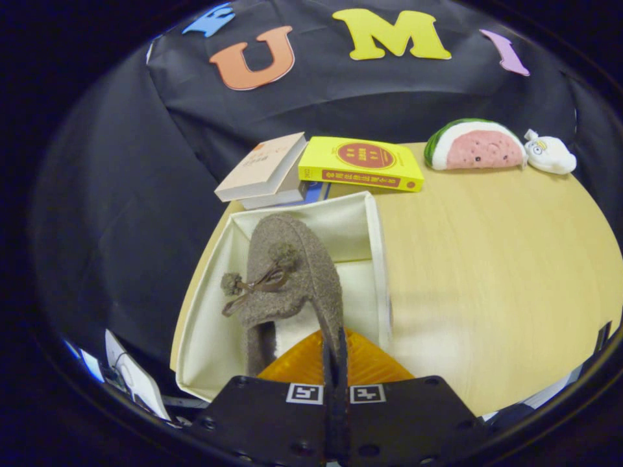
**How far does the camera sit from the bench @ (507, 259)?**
About 23.0 centimeters.

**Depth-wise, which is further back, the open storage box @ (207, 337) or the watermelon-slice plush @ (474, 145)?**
The watermelon-slice plush.

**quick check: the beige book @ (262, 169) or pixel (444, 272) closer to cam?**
Pixel (444, 272).

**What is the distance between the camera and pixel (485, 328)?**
About 18.2 centimeters.

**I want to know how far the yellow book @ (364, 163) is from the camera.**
About 41.5 centimeters.

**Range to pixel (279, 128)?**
About 70.5 centimeters.

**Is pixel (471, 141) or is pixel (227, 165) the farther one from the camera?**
Pixel (227, 165).

